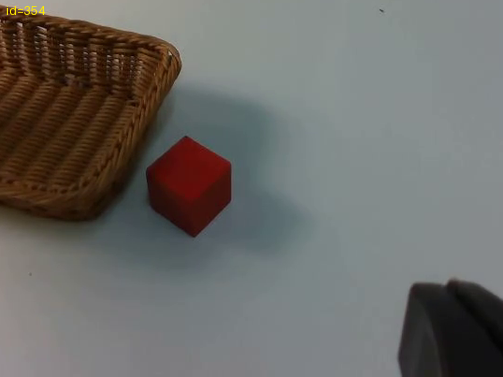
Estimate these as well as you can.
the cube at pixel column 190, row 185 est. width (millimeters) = 67
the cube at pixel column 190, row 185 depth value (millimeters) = 431
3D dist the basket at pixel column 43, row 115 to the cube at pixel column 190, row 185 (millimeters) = 193
